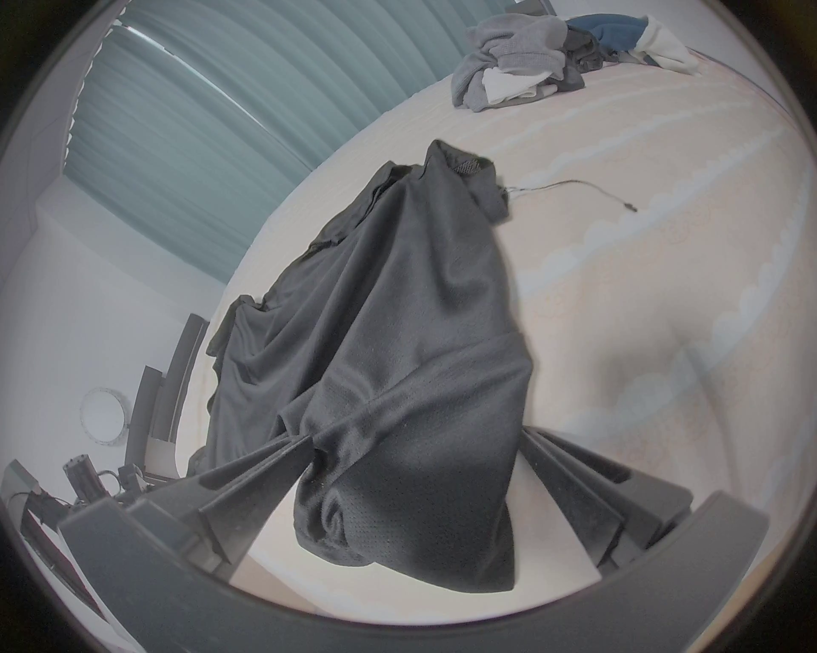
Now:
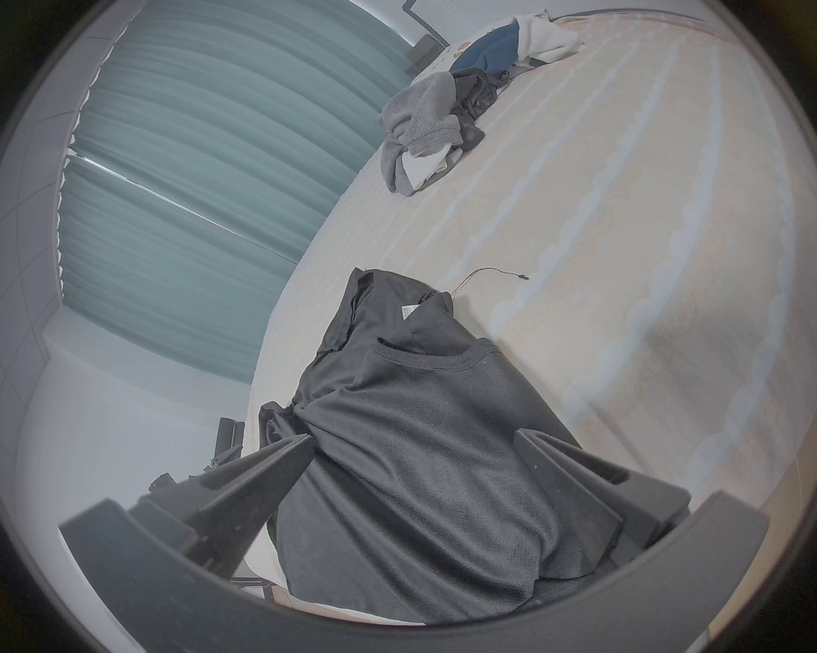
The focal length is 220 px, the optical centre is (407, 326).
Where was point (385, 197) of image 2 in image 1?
[445, 110]
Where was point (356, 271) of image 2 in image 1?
[390, 163]
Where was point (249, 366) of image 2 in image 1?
[231, 265]
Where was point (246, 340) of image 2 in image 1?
[237, 239]
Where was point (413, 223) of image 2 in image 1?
[480, 131]
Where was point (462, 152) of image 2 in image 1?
[557, 90]
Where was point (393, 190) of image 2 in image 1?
[458, 104]
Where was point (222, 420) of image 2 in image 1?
[192, 316]
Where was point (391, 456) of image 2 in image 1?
[377, 386]
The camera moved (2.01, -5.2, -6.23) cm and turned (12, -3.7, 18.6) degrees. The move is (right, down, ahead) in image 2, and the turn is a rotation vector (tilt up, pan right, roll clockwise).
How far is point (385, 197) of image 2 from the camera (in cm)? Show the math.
Match in image 1: (445, 110)
Lens distortion: too large to triangulate
Depth ≈ 45.7 cm
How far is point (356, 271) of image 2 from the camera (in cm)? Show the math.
Match in image 1: (390, 163)
Lens distortion: too large to triangulate
Depth ≈ 34.7 cm
